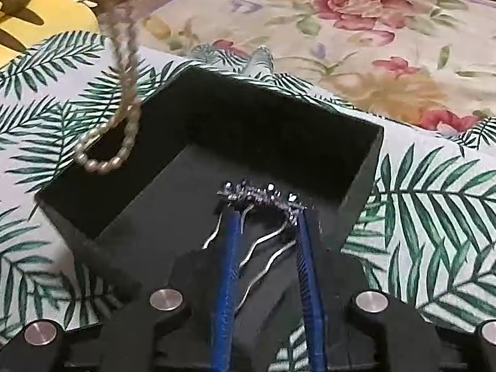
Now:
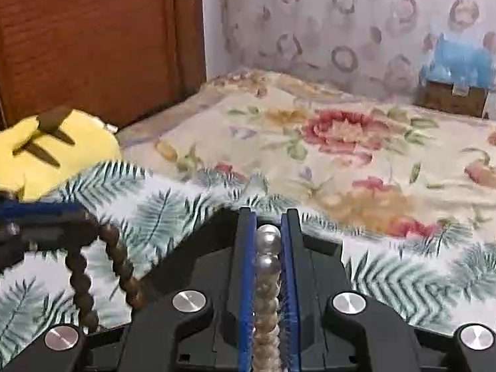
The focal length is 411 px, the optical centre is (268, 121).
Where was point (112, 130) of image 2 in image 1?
[90, 5]
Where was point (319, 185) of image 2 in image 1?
[335, 64]
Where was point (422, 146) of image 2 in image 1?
[451, 28]
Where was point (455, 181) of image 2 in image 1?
[488, 69]
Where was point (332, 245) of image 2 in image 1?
[366, 129]
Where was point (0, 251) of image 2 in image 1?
moved
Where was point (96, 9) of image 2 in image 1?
out of view
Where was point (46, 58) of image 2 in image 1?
out of view
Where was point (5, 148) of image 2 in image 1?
out of view
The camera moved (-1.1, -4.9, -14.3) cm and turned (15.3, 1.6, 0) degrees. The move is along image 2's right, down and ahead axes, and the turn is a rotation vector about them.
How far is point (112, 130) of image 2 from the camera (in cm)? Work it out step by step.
Match in image 1: (90, 5)
Lens distortion: too large to triangulate
Depth ~ 90.2 cm
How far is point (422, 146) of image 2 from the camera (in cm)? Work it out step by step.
Match in image 1: (451, 28)
Lens distortion: too large to triangulate
Depth ~ 117.6 cm
